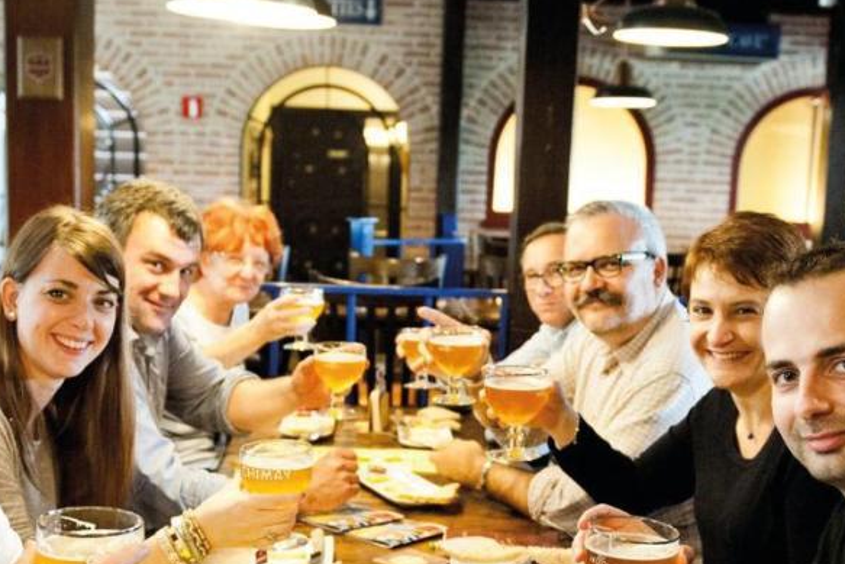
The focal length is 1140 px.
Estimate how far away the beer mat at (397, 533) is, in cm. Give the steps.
Edges: (356, 539), (442, 525)
True size ≈ 18.1 cm
Size in the image = √((442 − 356)² + (539 − 525)²) = 87 px
Depth = focal length × true size / size in the image = 1140 × 18.1 / 87 = 237.2 cm
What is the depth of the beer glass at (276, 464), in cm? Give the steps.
Edges: (237, 467), (315, 467)
True size ≈ 13.2 cm
Size in the image = 315 − 237 = 78 px
Depth = focal length × true size / size in the image = 1140 × 13.2 / 78 = 192.9 cm
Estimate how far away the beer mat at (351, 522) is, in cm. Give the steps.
Edges: (300, 522), (403, 514)
True size ≈ 22.6 cm
Size in the image = √((403 − 300)² + (522 − 514)²) = 103 px
Depth = focal length × true size / size in the image = 1140 × 22.6 / 103 = 250.1 cm
